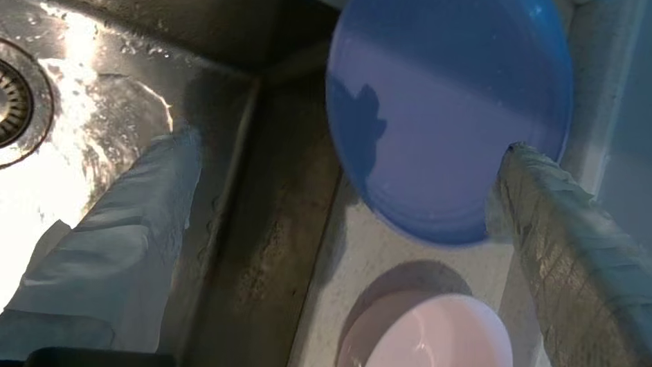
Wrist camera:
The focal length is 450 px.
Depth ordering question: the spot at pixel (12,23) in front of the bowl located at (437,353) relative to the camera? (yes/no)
no

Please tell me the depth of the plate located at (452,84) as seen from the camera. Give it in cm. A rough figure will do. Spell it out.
thirty-one centimetres

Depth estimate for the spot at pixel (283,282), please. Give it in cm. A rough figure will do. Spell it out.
thirty-four centimetres

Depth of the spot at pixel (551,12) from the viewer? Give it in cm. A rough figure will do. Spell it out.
thirty-one centimetres

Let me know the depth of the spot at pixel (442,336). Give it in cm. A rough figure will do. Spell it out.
thirty-two centimetres

